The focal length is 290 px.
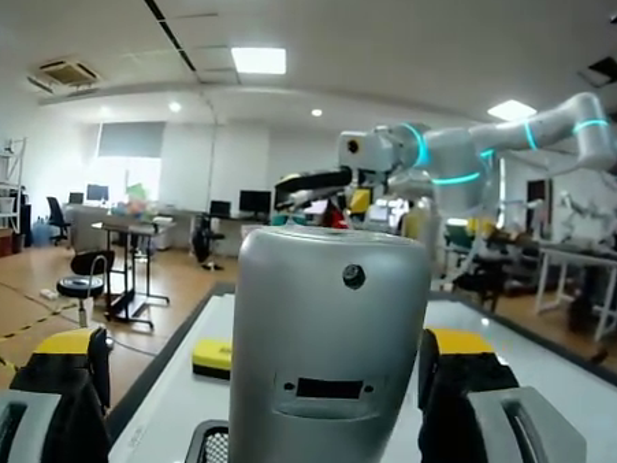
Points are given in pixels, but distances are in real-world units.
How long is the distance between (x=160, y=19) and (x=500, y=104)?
4.42 meters

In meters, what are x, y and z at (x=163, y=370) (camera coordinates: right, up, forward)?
(-0.165, -0.170, 0.286)

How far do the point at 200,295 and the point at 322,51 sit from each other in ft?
9.67

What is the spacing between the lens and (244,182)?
4668mm

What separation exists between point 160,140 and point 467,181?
494.6cm

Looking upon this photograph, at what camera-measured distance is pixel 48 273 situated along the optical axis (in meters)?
2.27

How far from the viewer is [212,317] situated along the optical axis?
47.8cm

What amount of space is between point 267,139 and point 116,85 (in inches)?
104.72

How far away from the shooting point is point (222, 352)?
1.027ft

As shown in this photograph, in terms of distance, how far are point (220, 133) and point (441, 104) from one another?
3.60 metres

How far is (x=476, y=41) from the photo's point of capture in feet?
6.54

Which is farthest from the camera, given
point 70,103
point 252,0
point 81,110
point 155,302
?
point 81,110

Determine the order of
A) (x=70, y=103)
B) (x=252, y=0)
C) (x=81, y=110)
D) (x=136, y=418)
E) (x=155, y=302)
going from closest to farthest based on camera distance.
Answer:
(x=136, y=418), (x=252, y=0), (x=155, y=302), (x=70, y=103), (x=81, y=110)

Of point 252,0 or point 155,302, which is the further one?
point 155,302

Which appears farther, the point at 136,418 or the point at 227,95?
the point at 227,95

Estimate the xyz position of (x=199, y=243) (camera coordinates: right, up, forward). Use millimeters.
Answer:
(-1590, -187, 4030)

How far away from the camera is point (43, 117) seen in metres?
3.04

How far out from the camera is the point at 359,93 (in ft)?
12.31

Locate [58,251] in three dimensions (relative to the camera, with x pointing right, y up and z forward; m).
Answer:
(-3.768, -0.405, 3.201)

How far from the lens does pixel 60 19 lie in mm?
1369

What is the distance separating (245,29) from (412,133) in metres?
2.54

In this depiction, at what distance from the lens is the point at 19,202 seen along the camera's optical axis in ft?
8.91

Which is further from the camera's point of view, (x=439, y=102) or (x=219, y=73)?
(x=439, y=102)
